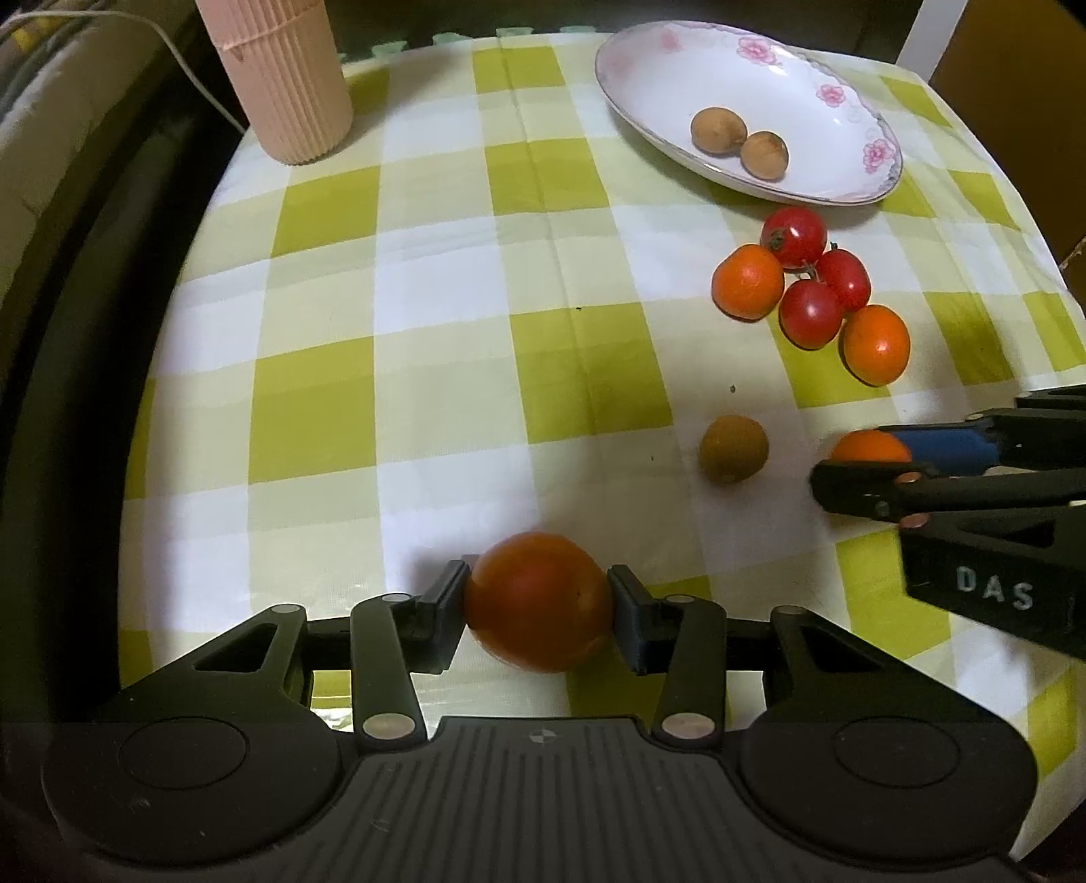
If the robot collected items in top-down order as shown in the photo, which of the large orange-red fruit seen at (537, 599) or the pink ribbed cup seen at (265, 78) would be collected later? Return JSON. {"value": "the large orange-red fruit"}
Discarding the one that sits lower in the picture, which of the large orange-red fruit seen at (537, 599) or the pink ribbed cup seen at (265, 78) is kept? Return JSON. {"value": "the pink ribbed cup"}
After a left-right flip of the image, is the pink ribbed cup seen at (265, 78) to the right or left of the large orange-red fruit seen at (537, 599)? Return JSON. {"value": "right"}
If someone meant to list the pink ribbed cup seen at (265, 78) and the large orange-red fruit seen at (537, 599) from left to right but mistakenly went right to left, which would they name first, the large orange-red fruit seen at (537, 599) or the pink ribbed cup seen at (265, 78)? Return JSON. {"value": "the large orange-red fruit"}
